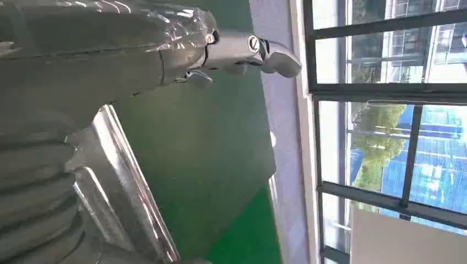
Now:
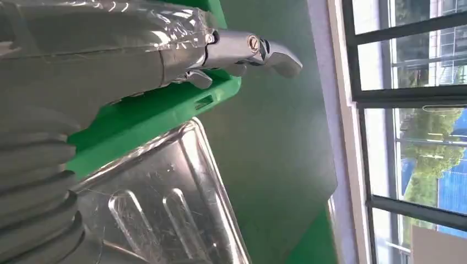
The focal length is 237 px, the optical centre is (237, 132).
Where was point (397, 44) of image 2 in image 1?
[352, 42]
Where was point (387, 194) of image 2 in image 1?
[337, 181]
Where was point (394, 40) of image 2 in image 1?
[350, 38]
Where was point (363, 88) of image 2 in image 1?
[318, 81]
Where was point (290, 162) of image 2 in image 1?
[226, 147]
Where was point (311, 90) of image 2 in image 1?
[252, 80]
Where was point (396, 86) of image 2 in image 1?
[350, 81]
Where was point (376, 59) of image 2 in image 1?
[333, 55]
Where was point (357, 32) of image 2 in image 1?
[315, 27]
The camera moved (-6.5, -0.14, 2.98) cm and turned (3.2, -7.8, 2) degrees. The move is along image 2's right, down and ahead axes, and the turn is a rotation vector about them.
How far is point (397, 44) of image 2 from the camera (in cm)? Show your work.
Match in image 1: (352, 42)
Lens distortion: small
Without the rotation = (352, 42) rotated by (-3.2, 7.8, -2) degrees = (389, 46)
Disparity in x = 389 - 397 = -8 px, too small to triangulate
Depth ≈ 212.3 cm
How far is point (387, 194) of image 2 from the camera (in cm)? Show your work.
Match in image 1: (337, 181)
Lens distortion: small
Without the rotation = (337, 181) rotated by (-3.2, 7.8, -2) degrees = (381, 195)
Disparity in x = 381 - 387 = -6 px, too small to triangulate
Depth ≈ 278.4 cm
